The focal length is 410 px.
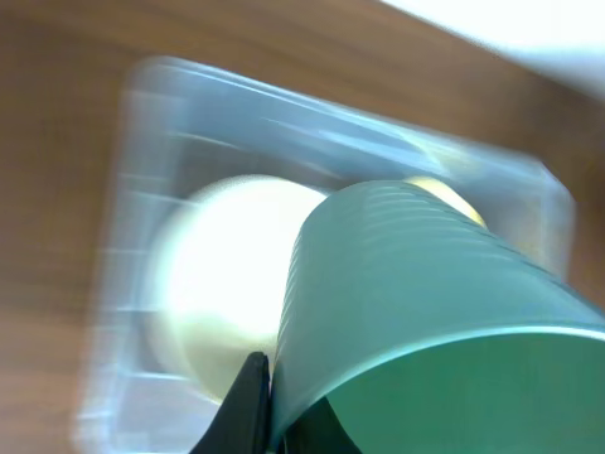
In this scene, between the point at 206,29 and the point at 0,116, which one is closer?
the point at 0,116

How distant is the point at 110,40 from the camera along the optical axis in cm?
38.4

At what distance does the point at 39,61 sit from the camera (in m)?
0.361

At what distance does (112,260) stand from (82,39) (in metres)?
0.212

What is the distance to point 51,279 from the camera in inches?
14.17

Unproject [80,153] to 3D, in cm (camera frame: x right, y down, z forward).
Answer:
(-20.9, -6.9, 37.2)

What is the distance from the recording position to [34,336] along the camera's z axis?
354 millimetres

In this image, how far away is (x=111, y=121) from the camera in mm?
383

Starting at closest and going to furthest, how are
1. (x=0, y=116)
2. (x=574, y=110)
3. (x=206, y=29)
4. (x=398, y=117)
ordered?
(x=0, y=116)
(x=206, y=29)
(x=398, y=117)
(x=574, y=110)

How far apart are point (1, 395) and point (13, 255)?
124mm

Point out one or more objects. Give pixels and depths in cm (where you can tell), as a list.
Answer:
- blurred container (144, 250): 39.1 cm
- green cup (444, 314)

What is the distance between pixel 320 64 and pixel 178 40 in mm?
157

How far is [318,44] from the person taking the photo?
0.465 metres

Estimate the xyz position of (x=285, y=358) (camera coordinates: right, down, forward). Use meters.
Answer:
(-0.003, 0.026, 0.080)

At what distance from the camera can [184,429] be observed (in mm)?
400

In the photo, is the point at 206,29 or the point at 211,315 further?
the point at 206,29

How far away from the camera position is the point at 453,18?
0.506 meters

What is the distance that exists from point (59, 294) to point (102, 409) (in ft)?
0.379
